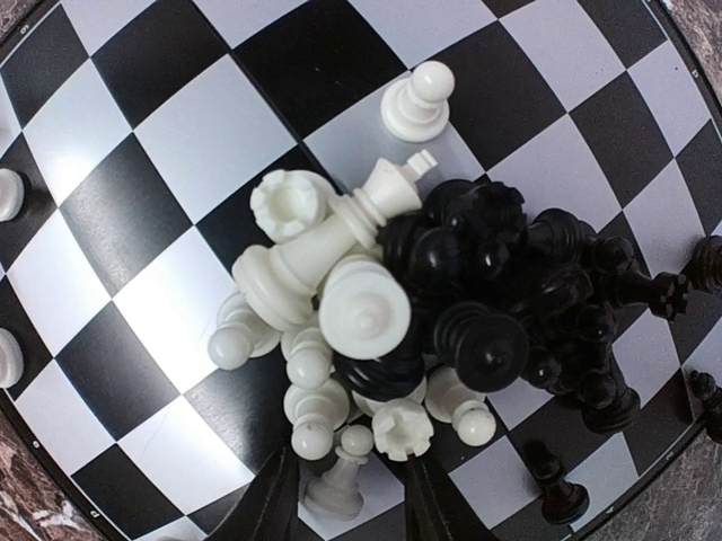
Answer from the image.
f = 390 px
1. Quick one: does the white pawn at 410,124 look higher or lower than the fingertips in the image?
higher
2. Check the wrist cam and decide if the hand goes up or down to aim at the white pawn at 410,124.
up
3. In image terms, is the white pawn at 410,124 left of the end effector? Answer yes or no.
no
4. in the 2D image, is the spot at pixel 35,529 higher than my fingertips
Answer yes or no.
no
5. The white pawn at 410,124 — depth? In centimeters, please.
8.1 centimetres
